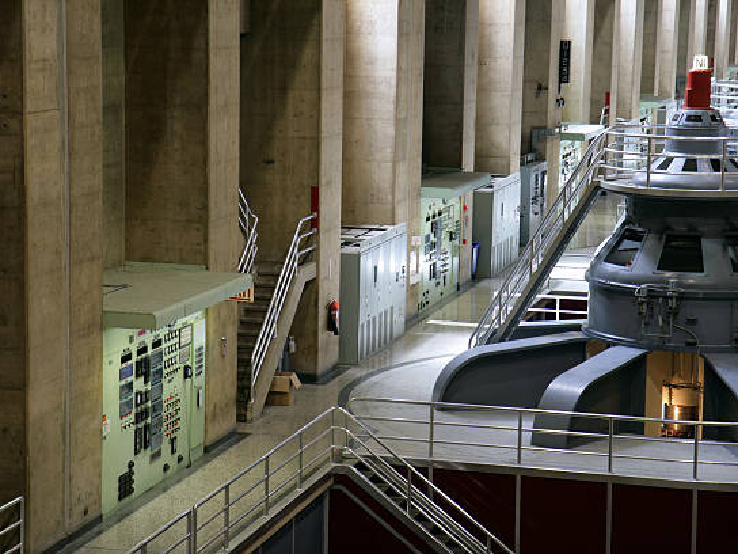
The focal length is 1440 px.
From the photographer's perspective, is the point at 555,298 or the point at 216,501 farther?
the point at 555,298

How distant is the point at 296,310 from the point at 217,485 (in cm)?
558

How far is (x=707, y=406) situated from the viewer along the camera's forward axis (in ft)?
64.2

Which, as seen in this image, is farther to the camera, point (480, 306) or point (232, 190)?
point (480, 306)

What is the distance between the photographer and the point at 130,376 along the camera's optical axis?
16.8 metres

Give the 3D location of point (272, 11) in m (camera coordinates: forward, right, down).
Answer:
(22.09, -1.48, -4.06)

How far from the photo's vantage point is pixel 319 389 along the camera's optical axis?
22415mm

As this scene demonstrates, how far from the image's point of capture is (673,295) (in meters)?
19.7

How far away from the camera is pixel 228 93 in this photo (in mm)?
19145

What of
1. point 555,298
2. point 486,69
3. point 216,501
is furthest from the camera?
point 486,69

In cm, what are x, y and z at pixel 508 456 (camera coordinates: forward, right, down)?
(1823, 176, 227)

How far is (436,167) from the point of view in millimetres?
31455

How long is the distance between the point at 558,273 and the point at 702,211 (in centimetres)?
1113

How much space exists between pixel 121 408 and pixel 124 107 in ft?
14.0

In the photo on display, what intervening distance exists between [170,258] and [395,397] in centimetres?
439

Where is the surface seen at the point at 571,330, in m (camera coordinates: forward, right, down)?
(22.95, 3.23, 0.85)

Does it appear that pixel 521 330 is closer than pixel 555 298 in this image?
Yes

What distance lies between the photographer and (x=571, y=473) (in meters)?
17.5

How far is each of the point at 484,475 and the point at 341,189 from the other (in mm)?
7924

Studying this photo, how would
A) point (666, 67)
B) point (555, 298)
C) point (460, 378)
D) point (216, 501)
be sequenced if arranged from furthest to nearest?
1. point (666, 67)
2. point (555, 298)
3. point (460, 378)
4. point (216, 501)

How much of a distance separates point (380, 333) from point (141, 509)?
9262 mm

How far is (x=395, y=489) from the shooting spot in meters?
17.5

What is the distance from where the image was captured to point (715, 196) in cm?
1948
